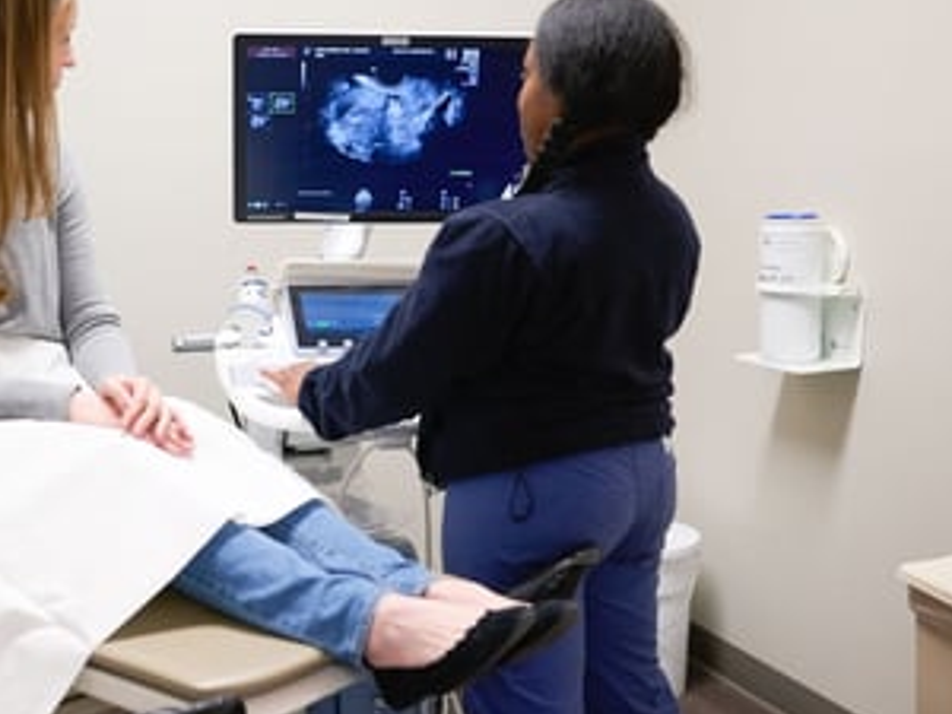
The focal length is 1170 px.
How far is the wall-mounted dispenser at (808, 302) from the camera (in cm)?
216.8
